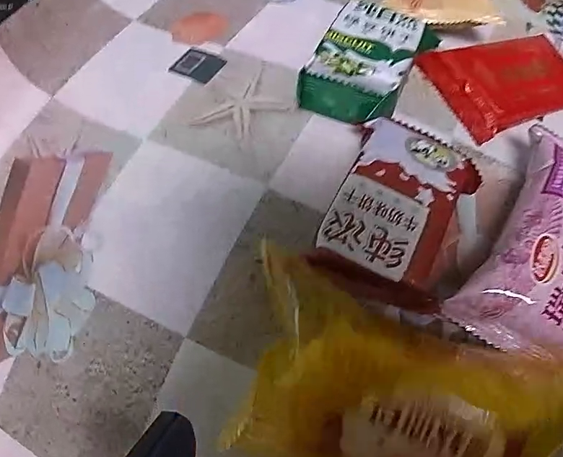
The camera's distance to the spot at pixel (141, 36) comes out to 220 mm.
The estimated depth of the spot at pixel (391, 406) from the camera is 107 mm.
The depth of the spot at pixel (392, 362) is 110 mm.
Depth comparison of the spot at pixel (255, 2) and the spot at pixel (417, 213): the farther is the spot at pixel (255, 2).
